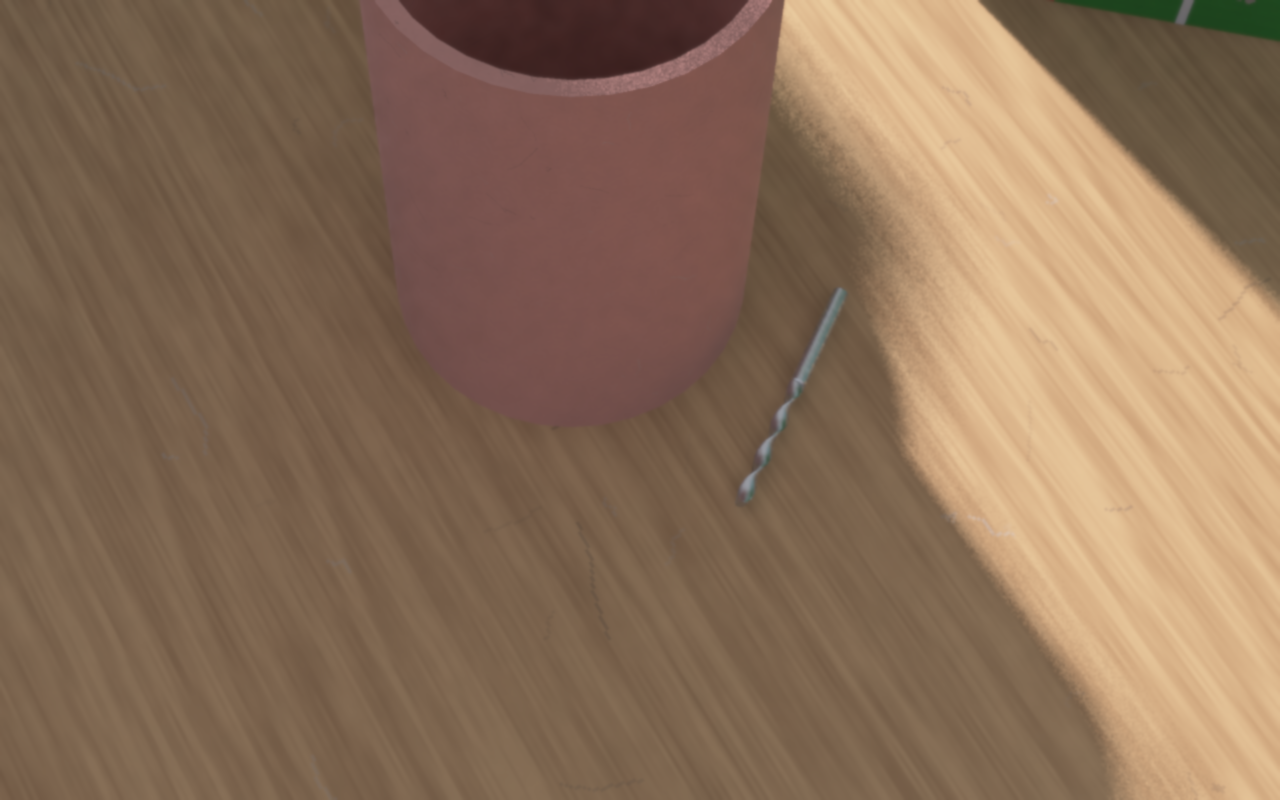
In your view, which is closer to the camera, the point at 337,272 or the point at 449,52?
the point at 449,52

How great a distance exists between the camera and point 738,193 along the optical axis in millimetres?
365

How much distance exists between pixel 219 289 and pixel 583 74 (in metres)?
0.081

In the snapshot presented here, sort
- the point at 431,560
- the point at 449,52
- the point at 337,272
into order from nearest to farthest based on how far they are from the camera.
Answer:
the point at 449,52 < the point at 431,560 < the point at 337,272

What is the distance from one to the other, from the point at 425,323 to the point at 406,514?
0.035m

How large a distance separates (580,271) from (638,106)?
0.045 metres

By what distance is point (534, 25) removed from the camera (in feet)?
1.319

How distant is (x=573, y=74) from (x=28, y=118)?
0.111 meters

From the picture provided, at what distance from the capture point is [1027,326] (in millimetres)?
419

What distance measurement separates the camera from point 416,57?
32.2cm

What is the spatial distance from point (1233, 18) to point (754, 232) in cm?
11.2

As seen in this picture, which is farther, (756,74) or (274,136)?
(274,136)

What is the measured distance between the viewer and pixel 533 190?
0.338 meters

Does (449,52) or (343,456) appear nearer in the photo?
(449,52)

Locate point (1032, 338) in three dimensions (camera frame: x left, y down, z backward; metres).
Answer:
(-0.075, -0.012, -0.418)

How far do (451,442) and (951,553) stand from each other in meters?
0.094

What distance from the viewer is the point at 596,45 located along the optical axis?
1.339 ft

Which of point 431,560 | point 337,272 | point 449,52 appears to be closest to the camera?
point 449,52

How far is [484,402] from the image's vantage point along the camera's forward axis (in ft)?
1.332

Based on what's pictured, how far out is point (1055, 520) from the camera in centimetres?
40.0

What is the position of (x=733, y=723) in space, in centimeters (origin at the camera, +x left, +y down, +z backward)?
(-1.6, 5.6, -37.9)

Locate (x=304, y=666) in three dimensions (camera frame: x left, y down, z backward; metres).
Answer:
(0.059, 0.047, -0.382)

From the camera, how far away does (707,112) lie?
331 mm
